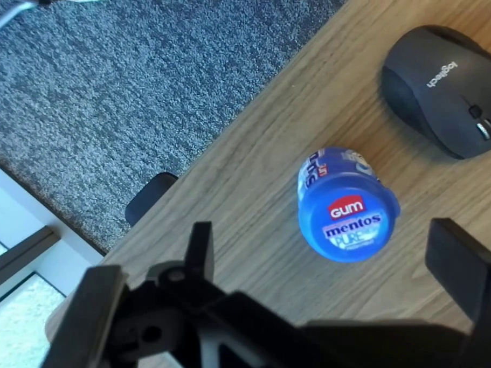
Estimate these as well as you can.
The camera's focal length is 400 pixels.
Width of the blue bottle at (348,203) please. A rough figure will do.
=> Approximately 5cm.
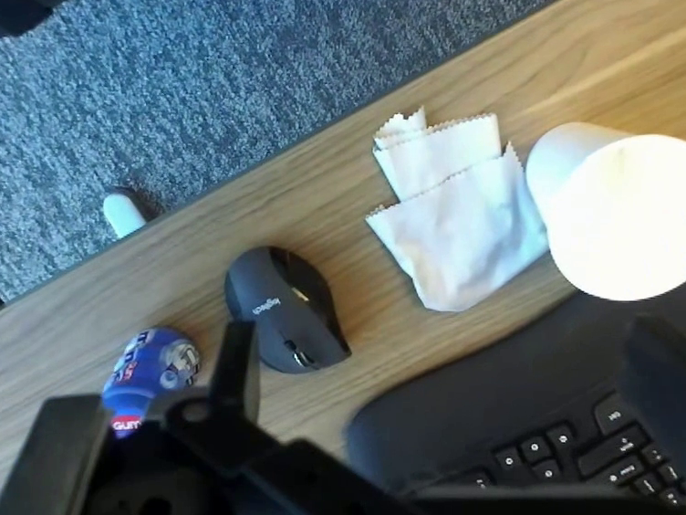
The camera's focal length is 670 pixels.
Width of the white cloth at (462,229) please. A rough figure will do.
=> Approximately 10cm.
